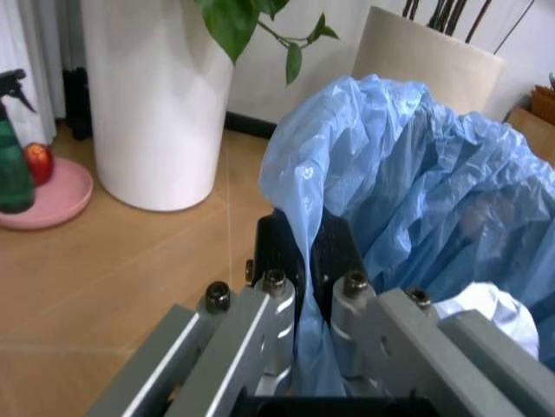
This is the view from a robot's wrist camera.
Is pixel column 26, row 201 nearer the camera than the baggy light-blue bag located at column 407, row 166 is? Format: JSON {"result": false}
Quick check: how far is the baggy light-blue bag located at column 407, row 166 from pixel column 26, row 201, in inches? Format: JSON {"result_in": 30.8}
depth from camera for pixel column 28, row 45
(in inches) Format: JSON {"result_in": 25.6}
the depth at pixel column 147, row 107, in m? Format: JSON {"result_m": 0.630}
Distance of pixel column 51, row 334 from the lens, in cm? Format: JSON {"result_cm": 49.9}
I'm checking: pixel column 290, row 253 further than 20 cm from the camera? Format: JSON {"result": false}
